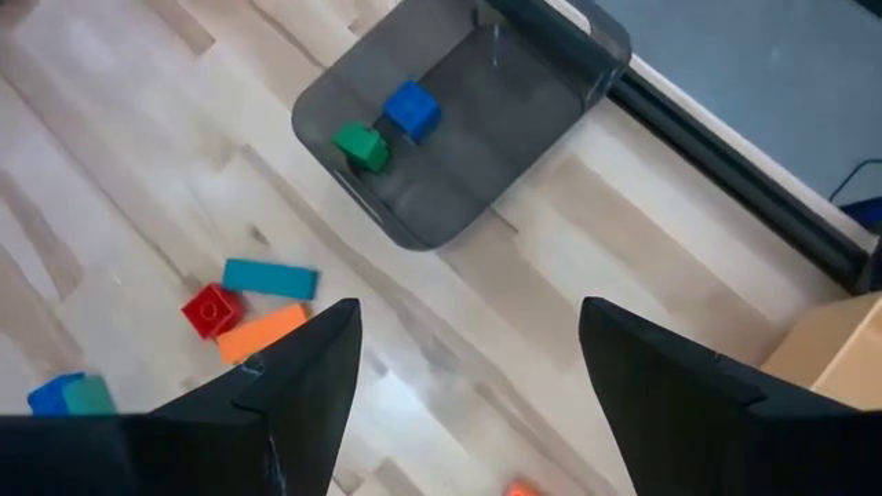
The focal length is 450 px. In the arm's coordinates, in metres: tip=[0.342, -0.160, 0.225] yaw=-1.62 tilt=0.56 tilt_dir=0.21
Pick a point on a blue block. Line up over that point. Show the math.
Blue block: at (411, 112)
Where the gripper would land: (503, 328)
Error right in the picture: about -0.066 m
Error up in the picture: about 0.163 m
Picture right, in the arm's axes = (cos(yaw), sin(yaw)) = (cos(-1.62), sin(-1.62)) = (-0.049, -0.999)
Picture up, in the arm's axes = (-sin(yaw), cos(yaw)) = (0.999, -0.049)
Move = error right * picture right + error up * picture up = -0.066 * (-0.049, -0.999) + 0.163 * (0.999, -0.049) = (0.166, 0.058) m
Target = tip + move = (0.342, -0.160) + (0.166, 0.058) = (0.508, -0.102) m
Length of the move = sqrt(0.166^2 + 0.058^2) = 0.176 m
Lined up to begin with (within 0.02 m)? 0.176 >= 0.02, so no
